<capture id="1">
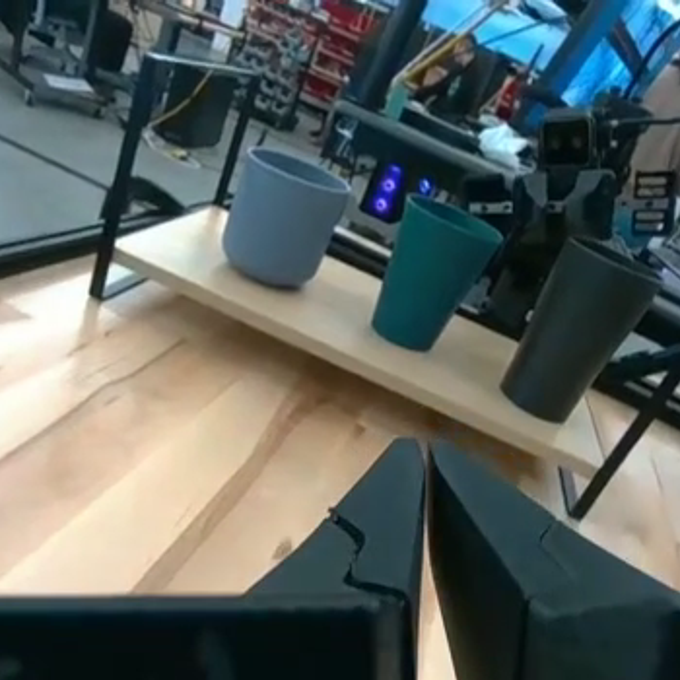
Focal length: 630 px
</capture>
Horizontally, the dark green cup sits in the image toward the right.
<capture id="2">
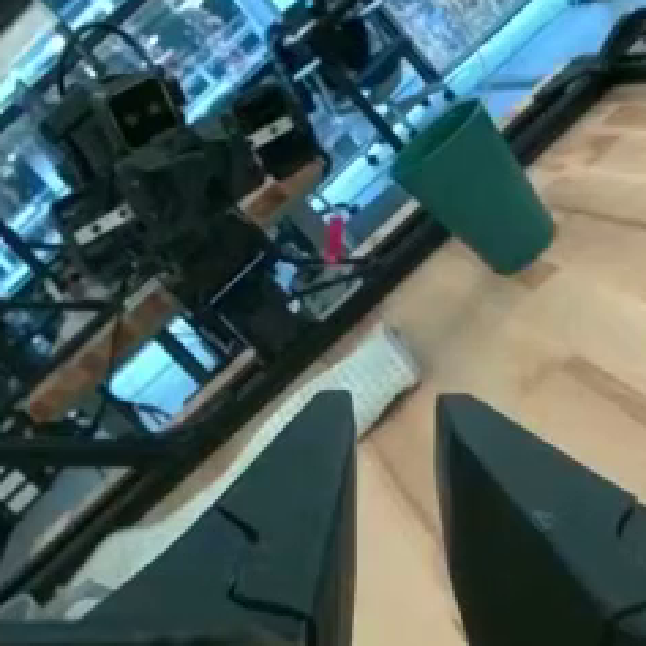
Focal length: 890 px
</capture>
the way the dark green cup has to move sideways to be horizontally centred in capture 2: left.
